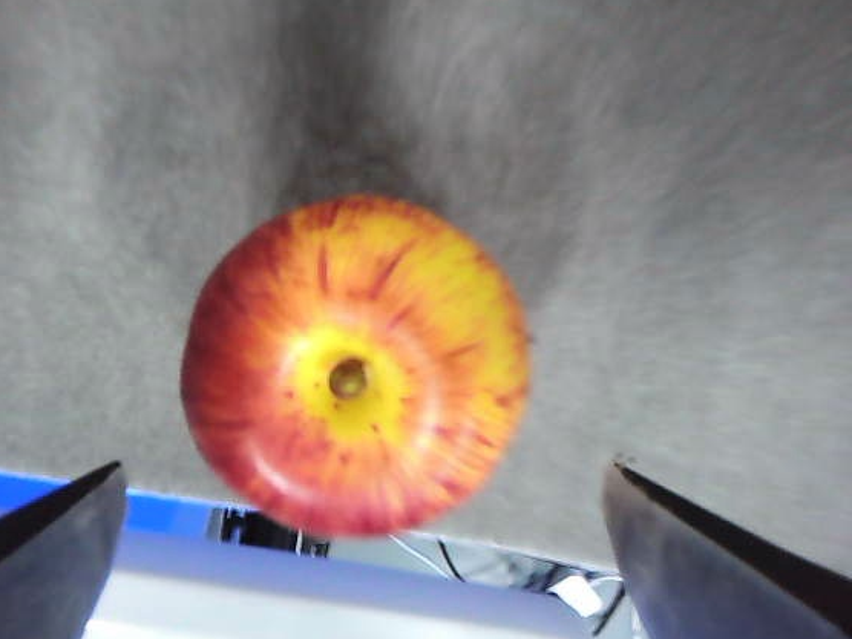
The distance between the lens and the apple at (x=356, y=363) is 13.0 cm.
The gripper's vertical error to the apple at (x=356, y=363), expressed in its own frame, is 2.2 cm up.
